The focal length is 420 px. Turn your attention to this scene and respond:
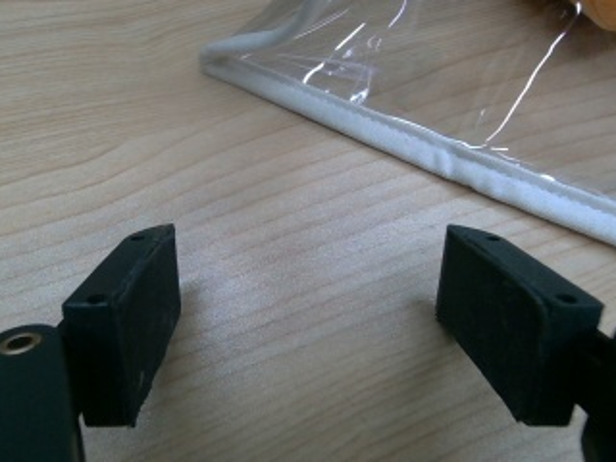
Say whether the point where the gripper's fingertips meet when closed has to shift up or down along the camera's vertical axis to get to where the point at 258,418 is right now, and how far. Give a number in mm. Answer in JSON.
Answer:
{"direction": "down", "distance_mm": 47}

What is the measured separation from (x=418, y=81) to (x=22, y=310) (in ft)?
0.648

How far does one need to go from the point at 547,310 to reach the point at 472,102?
16.4 centimetres

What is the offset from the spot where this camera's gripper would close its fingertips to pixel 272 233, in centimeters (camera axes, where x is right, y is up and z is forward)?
(-1.2, 0.7, 3.7)

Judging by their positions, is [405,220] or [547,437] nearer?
[547,437]

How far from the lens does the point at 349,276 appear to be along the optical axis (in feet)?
0.484

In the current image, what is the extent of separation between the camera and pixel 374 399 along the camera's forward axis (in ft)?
0.424

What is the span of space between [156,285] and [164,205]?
2.93 inches

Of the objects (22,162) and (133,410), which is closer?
(133,410)

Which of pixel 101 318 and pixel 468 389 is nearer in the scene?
pixel 101 318

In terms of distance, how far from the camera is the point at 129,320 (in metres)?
0.069

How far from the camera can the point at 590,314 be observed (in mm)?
73

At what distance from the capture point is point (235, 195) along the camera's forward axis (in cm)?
15.7

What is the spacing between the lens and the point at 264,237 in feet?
0.489

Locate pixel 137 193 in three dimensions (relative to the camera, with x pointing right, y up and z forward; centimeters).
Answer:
(-6.3, 1.4, 15.0)

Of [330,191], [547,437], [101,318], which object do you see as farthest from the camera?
[330,191]

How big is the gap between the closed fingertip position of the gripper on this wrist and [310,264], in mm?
33

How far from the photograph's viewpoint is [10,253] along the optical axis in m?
0.130

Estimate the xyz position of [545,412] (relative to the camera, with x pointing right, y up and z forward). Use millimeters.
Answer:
(42, -32, 77)

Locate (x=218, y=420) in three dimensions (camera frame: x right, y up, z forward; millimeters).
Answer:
(-26, -55, 119)

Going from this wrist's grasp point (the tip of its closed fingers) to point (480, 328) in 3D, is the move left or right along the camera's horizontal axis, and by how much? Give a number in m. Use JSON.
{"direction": "right", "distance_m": 0.038}

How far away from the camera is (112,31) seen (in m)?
0.202

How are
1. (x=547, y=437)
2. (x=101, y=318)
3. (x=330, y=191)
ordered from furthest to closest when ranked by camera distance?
(x=330, y=191) → (x=547, y=437) → (x=101, y=318)

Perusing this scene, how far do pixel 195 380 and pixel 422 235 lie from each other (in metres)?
0.101

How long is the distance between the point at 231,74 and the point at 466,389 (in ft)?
0.520

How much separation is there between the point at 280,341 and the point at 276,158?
7.8cm

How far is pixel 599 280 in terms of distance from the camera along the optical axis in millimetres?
179
